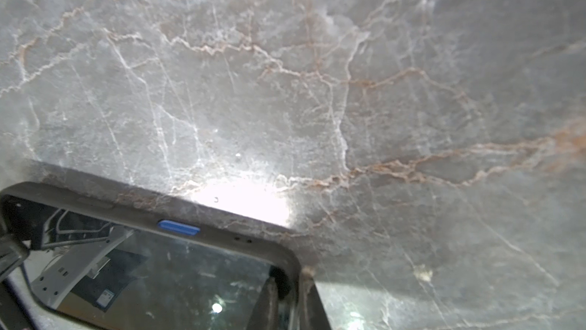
my fingertips and the phone at (163, 280): how far apart (mm)?

61 mm

